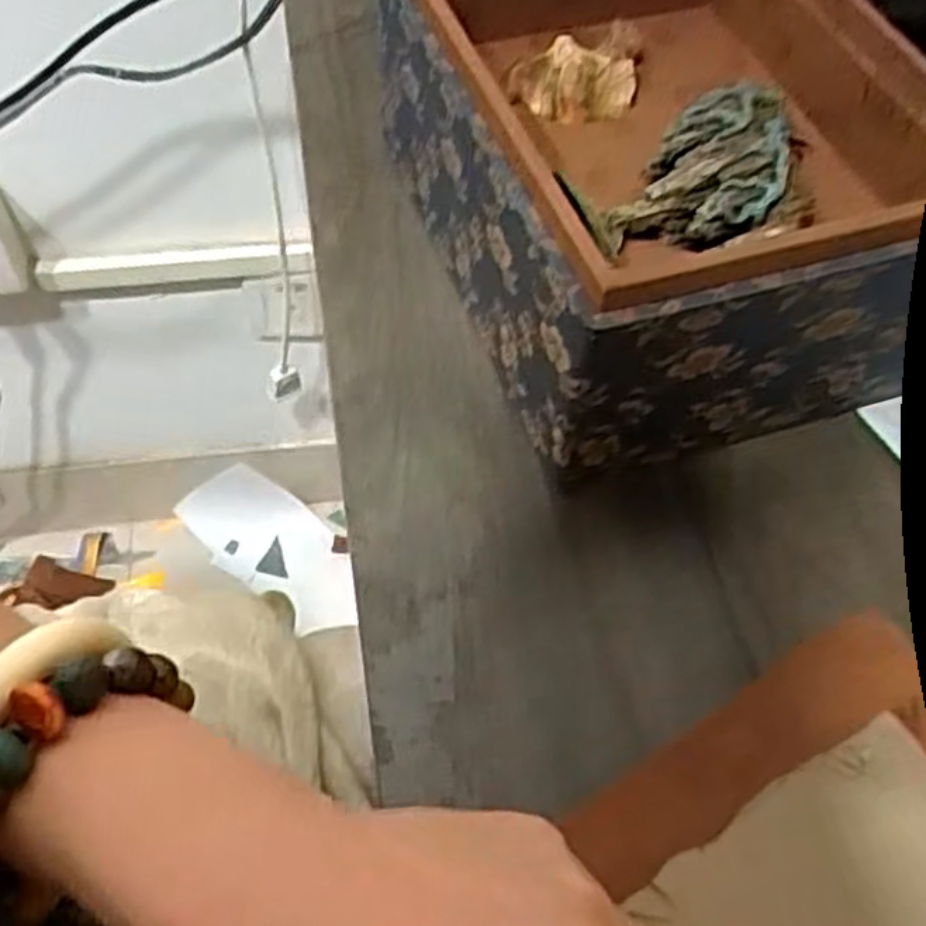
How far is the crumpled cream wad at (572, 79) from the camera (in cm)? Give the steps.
Endpoints: (506, 79), (638, 79)
True span ≈ 5.3 cm
Span in pixels = 638 - 506 = 132 px
Focal length ≈ 980 px
Depth = focal length × true span / span in pixels = 980 × 5.3 / 132 = 39.3 cm
